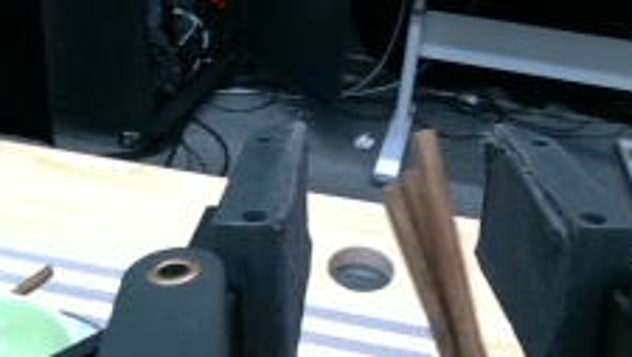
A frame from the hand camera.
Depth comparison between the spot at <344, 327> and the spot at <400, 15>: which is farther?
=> The spot at <400, 15>, by depth.
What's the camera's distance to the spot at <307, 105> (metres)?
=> I'd estimate 2.04m.
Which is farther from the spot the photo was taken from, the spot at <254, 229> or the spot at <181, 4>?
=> I think the spot at <181, 4>.
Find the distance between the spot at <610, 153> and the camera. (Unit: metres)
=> Approximately 1.88m.
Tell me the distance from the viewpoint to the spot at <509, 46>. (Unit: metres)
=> Somewhere near 1.75m.
